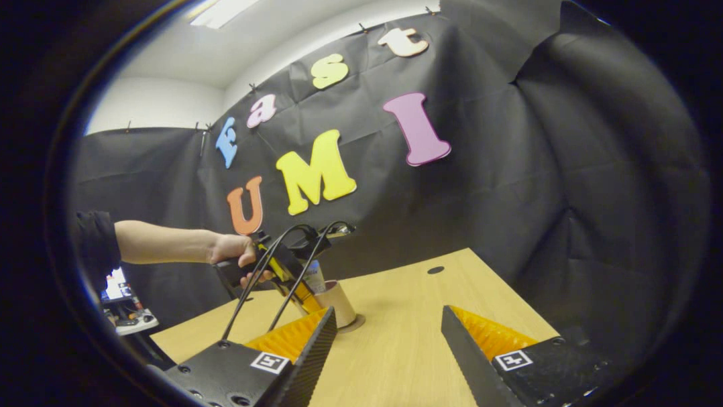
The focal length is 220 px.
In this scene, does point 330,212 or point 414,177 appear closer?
point 414,177

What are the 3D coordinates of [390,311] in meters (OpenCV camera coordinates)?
(0.052, 0.250, 0.384)

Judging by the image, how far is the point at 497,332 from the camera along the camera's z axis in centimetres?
7.7

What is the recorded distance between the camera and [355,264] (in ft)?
2.526

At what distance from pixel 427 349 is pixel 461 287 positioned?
20.2cm

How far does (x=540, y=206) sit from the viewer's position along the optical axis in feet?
1.664

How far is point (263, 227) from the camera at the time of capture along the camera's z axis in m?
0.983

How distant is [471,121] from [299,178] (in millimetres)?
713

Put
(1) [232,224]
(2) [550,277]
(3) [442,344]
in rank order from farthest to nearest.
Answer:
(1) [232,224]
(2) [550,277]
(3) [442,344]

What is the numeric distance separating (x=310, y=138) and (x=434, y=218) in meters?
0.637

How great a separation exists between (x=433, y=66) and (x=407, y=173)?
0.544 m

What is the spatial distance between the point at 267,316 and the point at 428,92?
1.026m

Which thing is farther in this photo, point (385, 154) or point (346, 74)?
point (346, 74)

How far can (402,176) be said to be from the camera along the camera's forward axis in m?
0.691

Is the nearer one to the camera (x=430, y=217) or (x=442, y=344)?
(x=442, y=344)

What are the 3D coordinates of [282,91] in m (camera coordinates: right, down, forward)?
(-0.479, -0.735, 1.021)

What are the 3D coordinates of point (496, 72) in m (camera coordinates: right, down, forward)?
(0.489, -0.598, 0.548)

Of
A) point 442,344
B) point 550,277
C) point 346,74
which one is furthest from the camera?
point 346,74

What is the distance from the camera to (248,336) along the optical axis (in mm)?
380

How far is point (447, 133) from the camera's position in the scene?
639 millimetres

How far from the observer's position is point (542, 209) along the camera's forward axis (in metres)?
0.503

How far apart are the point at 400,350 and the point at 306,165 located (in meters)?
0.810

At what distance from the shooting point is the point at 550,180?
485 millimetres
